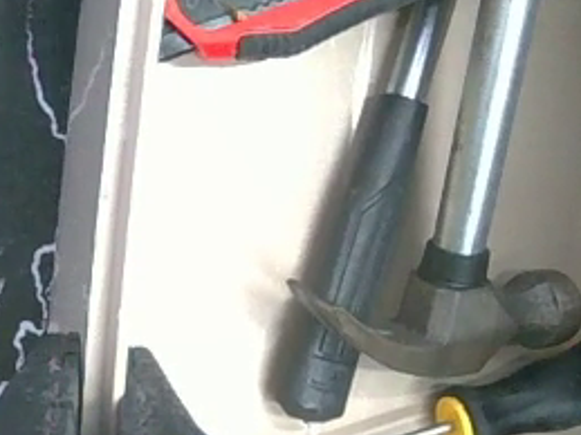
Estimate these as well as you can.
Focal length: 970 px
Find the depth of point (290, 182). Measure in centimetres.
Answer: 24.4 cm.
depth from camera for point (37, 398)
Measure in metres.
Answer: 0.110 m.
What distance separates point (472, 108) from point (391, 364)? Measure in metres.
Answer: 0.063 m.
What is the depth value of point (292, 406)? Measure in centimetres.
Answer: 24.2 cm.
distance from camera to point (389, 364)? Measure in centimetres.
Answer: 24.1 cm.
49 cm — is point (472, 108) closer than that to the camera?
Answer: Yes.
